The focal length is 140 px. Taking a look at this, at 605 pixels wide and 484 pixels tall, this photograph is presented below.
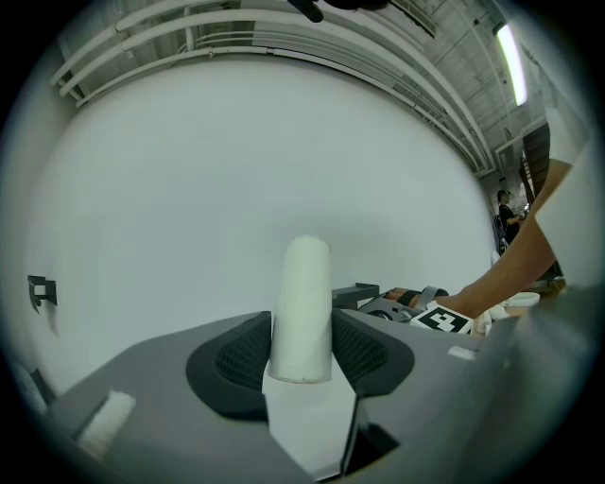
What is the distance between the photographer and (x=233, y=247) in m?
0.299

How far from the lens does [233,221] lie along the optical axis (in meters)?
0.310

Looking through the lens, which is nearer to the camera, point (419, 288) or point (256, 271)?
point (256, 271)

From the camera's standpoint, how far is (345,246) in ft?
1.227

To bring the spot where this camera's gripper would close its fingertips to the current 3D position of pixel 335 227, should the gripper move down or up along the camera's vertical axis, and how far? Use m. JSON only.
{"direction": "up", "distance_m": 0.089}

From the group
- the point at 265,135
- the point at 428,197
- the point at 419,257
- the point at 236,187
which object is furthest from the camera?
the point at 428,197

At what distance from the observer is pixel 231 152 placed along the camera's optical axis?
345 mm

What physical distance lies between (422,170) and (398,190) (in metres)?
0.367

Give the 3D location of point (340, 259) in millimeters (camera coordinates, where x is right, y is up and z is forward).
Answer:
(98, -50, 362)

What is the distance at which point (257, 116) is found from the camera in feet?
1.322

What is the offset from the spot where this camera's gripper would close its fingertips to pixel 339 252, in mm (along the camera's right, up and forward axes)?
(88, 21, 255)

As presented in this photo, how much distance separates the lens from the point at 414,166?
0.599 meters

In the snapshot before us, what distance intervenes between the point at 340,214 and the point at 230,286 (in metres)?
0.335

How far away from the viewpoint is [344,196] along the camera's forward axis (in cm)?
40.9

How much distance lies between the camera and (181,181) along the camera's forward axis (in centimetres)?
29.2

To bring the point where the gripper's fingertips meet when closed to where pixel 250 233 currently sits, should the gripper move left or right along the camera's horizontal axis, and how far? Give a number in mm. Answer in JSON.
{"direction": "left", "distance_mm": 127}

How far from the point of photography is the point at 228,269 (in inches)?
11.28

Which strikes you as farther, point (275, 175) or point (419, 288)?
point (419, 288)

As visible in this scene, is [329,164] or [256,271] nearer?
[256,271]

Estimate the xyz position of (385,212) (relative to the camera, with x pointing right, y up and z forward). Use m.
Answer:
(0.281, 0.097, 0.446)

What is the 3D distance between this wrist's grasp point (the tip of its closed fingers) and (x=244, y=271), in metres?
0.231

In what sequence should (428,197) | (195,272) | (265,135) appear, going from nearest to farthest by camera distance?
1. (195,272)
2. (265,135)
3. (428,197)

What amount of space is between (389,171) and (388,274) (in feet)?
1.391

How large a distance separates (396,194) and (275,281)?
538mm

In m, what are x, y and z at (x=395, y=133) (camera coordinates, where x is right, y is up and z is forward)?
(0.544, 0.629, 0.636)

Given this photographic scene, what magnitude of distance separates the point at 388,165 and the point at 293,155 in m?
0.423

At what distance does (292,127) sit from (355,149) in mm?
253
